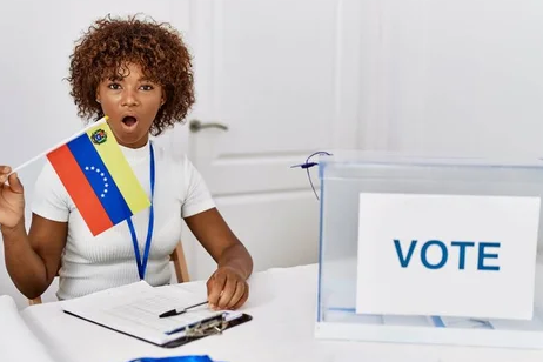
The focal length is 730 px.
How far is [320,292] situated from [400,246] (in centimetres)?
14

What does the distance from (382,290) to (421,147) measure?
189 centimetres

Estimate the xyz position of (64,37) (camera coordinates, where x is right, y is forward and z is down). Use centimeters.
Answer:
(-67, 235, -47)

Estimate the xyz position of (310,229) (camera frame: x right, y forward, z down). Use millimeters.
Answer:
(168, 3104, 209)

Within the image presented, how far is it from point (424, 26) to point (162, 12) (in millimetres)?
1038

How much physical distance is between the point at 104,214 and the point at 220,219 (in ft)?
1.57

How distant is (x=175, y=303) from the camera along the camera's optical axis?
1249mm

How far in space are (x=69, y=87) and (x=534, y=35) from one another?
1547 mm

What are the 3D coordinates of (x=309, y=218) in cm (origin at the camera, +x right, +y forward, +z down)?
(16, 309, 16)

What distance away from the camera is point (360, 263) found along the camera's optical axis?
110 cm

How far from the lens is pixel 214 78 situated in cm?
275

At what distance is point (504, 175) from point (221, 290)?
1.66 ft

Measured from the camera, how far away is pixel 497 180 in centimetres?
110

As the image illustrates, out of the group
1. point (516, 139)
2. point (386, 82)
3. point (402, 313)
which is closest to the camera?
point (402, 313)

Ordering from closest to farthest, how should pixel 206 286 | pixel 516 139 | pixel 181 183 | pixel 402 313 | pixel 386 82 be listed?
pixel 402 313 < pixel 206 286 < pixel 181 183 < pixel 516 139 < pixel 386 82

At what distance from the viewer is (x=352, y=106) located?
3.16 meters

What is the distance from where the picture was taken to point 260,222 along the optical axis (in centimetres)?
292

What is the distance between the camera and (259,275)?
1486mm

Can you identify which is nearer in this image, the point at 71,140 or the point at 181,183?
the point at 71,140

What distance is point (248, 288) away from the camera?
1.35 metres

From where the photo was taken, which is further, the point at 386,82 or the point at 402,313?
the point at 386,82

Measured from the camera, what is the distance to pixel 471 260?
110cm

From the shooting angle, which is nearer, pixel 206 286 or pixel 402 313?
pixel 402 313
